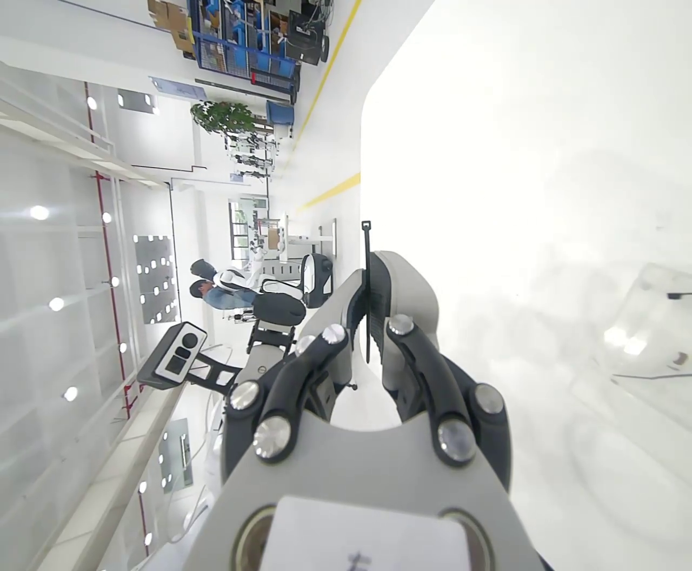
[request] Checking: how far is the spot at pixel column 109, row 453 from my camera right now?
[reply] 458.3 centimetres.
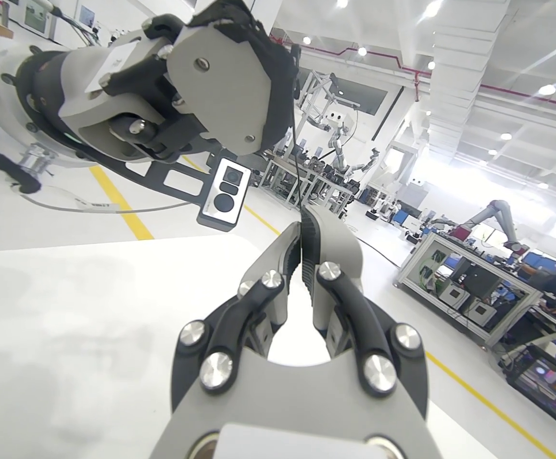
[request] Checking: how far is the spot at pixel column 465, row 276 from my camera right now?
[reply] 273.3 centimetres.
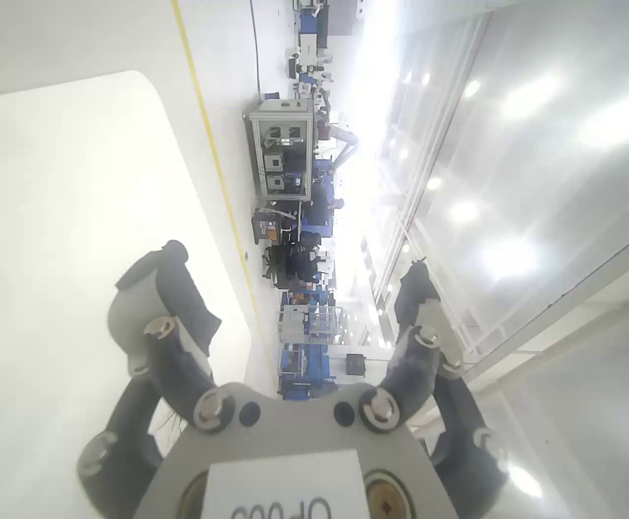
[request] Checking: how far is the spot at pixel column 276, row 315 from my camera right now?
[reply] 576.7 centimetres.
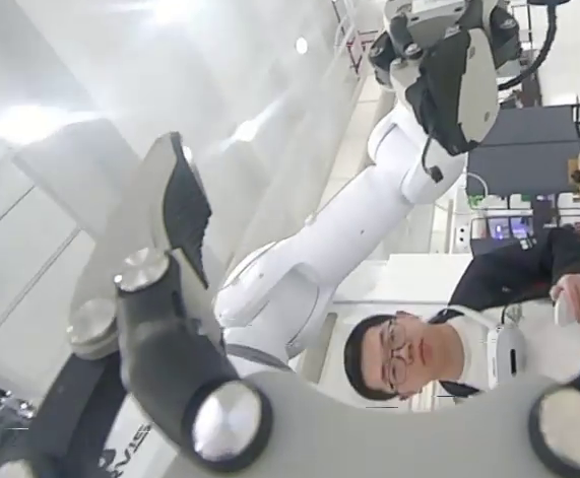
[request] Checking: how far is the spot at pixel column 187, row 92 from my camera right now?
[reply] 449.0 centimetres.
